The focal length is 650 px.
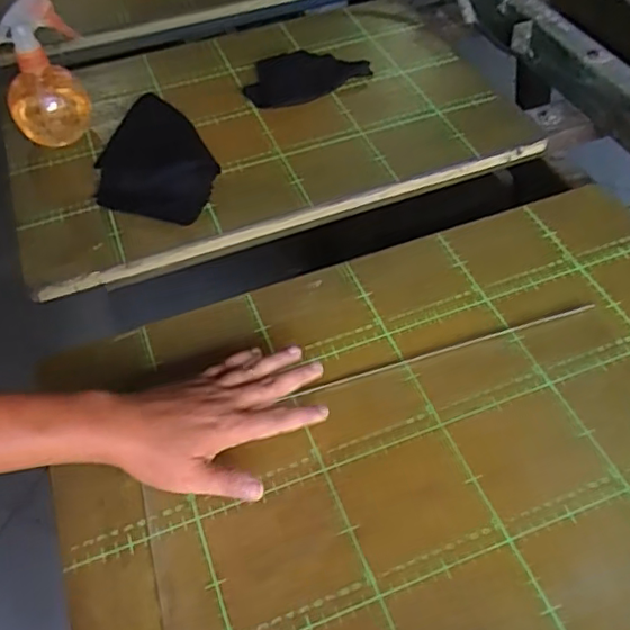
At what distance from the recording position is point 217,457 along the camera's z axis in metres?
0.492

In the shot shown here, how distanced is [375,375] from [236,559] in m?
0.188

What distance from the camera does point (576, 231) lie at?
0.681 meters

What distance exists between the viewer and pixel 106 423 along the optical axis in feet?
1.484

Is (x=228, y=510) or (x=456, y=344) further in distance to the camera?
(x=456, y=344)

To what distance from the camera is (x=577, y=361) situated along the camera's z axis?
0.555 meters

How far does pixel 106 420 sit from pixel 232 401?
93mm

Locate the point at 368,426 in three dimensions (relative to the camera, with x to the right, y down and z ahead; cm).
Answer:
(4.3, 9.0, 52.6)

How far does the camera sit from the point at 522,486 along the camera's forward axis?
48.8 cm

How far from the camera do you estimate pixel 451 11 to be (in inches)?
37.22

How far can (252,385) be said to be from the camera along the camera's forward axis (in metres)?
0.512

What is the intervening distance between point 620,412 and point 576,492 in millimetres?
84

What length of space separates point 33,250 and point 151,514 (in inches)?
12.81

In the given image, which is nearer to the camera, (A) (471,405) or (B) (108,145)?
(A) (471,405)

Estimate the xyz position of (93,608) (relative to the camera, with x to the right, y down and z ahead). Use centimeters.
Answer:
(-15.3, 20.3, 45.3)

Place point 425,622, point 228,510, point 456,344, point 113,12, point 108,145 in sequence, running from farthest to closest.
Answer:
point 113,12, point 108,145, point 456,344, point 228,510, point 425,622

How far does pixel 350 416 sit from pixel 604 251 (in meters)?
0.307

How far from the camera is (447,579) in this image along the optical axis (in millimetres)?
452

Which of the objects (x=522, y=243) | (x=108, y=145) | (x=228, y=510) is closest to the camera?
(x=228, y=510)

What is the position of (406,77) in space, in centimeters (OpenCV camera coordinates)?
(11.6, -30.2, 82.8)

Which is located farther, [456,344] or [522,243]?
[522,243]

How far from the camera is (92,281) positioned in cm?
65.4

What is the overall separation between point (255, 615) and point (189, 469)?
0.108 meters
